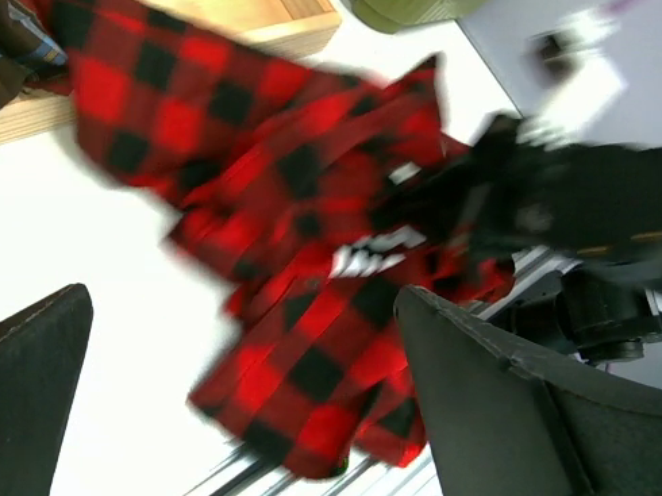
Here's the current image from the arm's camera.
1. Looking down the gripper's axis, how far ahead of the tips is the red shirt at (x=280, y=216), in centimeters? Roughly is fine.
Around 20 centimeters to go.
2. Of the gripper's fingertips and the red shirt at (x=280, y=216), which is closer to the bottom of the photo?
The gripper's fingertips are nearer the bottom of the photo than the red shirt at (x=280, y=216).
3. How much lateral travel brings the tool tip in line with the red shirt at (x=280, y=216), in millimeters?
That's 21 millimeters to the right.
